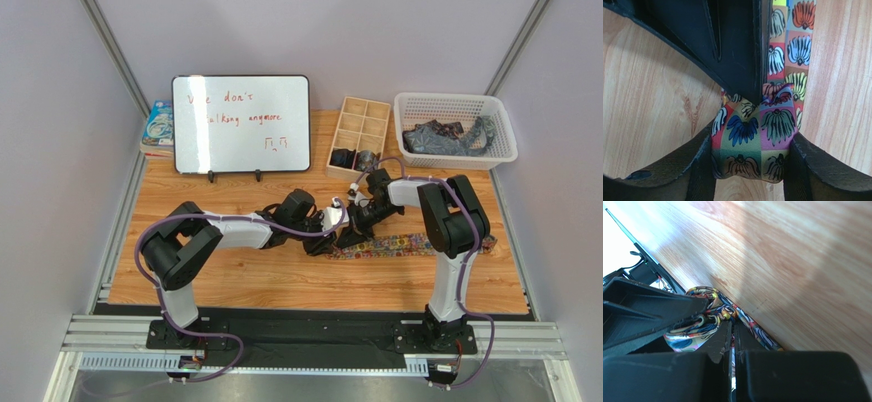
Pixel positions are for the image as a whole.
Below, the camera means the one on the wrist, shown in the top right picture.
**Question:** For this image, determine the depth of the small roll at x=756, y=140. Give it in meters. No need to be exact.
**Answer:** That's 0.12 meters.

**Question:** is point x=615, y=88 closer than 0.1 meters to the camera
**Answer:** Nope.

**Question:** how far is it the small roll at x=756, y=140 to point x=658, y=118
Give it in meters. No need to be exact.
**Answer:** It comes to 0.07 meters.

